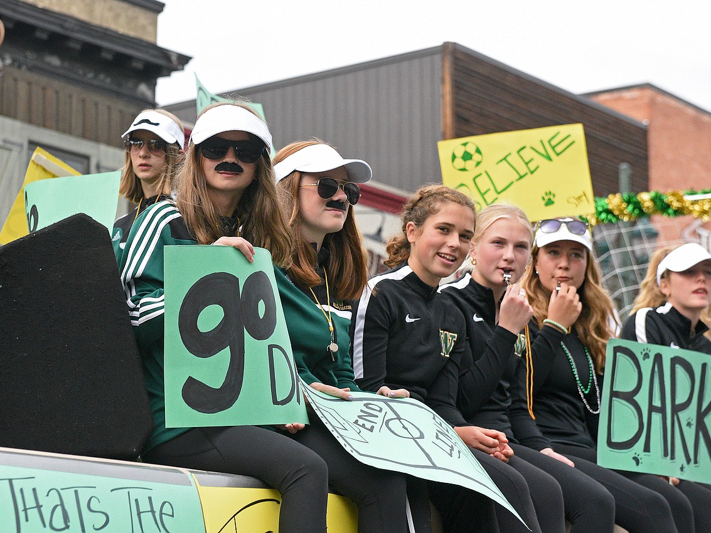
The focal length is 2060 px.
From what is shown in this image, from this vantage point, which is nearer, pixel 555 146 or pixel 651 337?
pixel 651 337

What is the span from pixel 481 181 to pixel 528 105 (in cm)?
2900

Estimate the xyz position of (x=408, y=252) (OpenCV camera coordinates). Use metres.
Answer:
(0.25, -0.07, 9.84)

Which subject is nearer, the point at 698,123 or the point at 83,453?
the point at 83,453

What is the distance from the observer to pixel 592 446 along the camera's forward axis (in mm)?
11015

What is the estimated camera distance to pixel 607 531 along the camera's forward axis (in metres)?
9.17

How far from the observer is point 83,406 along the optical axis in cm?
596

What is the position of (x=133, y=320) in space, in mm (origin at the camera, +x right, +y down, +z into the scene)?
(-694, 170, 6453)

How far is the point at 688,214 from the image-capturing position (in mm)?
19374

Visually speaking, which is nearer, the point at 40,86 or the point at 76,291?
the point at 76,291

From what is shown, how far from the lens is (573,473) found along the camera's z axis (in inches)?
366

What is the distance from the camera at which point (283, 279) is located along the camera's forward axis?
24.8 feet

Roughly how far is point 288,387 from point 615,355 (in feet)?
13.4

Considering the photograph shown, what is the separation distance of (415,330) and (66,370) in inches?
124

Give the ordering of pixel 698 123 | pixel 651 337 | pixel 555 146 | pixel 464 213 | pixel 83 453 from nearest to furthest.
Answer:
pixel 83 453, pixel 464 213, pixel 651 337, pixel 555 146, pixel 698 123

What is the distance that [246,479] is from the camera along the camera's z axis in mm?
6246

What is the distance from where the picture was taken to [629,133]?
5137cm

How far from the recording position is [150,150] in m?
10.3

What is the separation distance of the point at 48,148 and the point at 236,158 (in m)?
23.4

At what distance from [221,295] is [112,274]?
413 millimetres

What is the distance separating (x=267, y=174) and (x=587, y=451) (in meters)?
3.64

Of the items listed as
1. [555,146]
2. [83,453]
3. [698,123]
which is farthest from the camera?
[698,123]

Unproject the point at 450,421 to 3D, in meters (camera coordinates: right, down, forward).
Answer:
(0.41, 0.66, 8.78)
